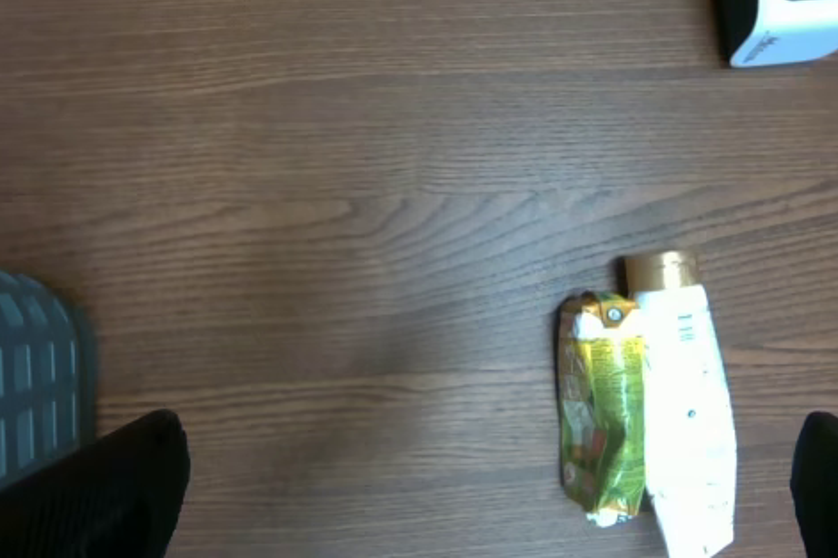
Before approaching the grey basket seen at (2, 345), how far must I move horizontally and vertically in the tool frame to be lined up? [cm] 23.6 centimetres to the left, 9.9 centimetres down
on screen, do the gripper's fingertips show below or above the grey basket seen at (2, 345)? below
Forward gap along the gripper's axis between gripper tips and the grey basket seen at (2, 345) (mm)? 159 millimetres
